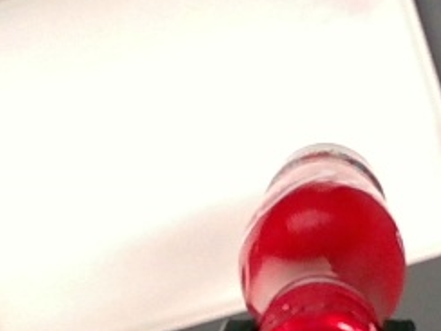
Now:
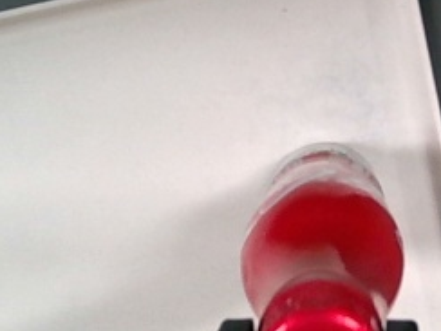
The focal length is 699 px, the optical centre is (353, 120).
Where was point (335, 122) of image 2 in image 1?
[334, 0]
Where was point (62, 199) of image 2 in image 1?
[155, 73]
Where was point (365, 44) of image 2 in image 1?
out of view
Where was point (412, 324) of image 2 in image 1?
on the gripper
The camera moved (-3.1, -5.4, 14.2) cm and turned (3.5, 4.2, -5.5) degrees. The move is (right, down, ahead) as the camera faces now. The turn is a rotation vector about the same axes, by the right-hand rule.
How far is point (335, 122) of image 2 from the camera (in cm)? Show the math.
Match in image 1: (334, 0)
Lens distortion: small
With the camera's turn undone = (334, 0) rotated by (-3.5, -4.2, 5.5) degrees = (293, 39)
Disparity in y = 39 - 122 = -83 px
Pixels from centre = 39 - 120 = -81 px
Depth = (focal length · move down - pixels from centre · move ahead) / disparity = (699 · (-5.4) - (-81) · 14.2) / (-83) = (-3774.6 - (-1150.2)) / (-83) = -2624.4 / (-83) = 31.6 cm
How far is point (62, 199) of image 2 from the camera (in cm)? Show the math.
Match in image 1: (155, 73)
Lens distortion: small
With the camera's turn undone = (155, 73) rotated by (-3.5, -4.2, 5.5) degrees = (103, 93)
Disparity in y = 93 - 199 = -106 px
Pixels from centre = 93 - 120 = -27 px
Depth = (focal length · move down - pixels from centre · move ahead) / disparity = (699 · (-5.4) - (-27) · 14.2) / (-106) = (-3774.6 - (-383.4)) / (-106) = -3391.2 / (-106) = 32.0 cm
